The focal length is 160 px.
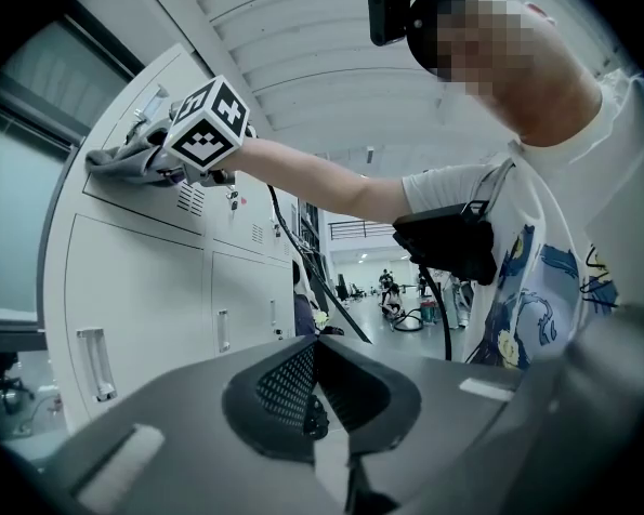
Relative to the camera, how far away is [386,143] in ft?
4.707

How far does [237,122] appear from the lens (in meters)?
0.147

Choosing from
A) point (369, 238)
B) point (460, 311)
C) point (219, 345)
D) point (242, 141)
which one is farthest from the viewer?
point (369, 238)

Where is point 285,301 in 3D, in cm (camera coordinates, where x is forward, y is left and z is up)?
(78.1, 18.2, -21.8)

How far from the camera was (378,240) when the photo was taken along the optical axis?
19.807ft

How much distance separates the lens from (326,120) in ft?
4.440

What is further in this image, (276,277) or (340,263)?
(340,263)

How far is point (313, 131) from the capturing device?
4.790 feet

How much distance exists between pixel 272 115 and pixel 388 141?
4.001 ft

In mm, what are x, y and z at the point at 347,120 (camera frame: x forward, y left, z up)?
(1317, -261, 1344)

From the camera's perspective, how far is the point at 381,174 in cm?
569.5

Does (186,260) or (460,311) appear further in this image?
(460,311)

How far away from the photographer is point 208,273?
1.090 ft

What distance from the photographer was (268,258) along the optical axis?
648 millimetres

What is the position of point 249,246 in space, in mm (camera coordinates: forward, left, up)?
(512, 240, 38)

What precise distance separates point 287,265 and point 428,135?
5.968 feet

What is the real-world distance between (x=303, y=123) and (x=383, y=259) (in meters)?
5.573

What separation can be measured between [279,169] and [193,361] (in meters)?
0.410

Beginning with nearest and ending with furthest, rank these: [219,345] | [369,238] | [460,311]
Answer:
[219,345], [460,311], [369,238]

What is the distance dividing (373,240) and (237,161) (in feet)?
20.453

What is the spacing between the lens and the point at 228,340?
36.9cm

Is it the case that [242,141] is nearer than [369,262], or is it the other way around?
[242,141]

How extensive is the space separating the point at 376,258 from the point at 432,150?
4.370 metres
